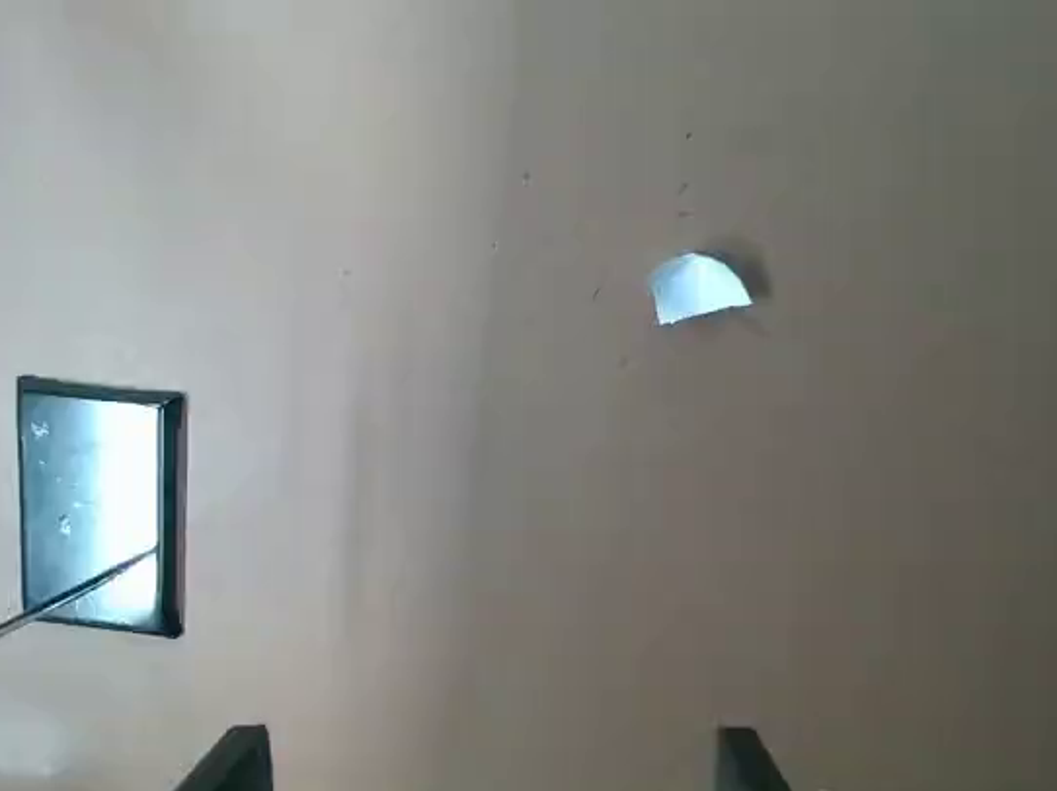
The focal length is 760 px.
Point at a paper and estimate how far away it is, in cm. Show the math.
Location: (691, 287)
Edges: (654, 294), (735, 276)
Size in the image = √((735 - 654)² + (294 - 276)²) = 83 px
Actual size ≈ 6.1 cm
Distance from the camera = focal length × actual size / size in the image = 760 × 6.1 / 83 = 55.9 cm
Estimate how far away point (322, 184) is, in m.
0.57
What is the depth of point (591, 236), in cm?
56.7
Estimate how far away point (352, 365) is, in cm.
59.3
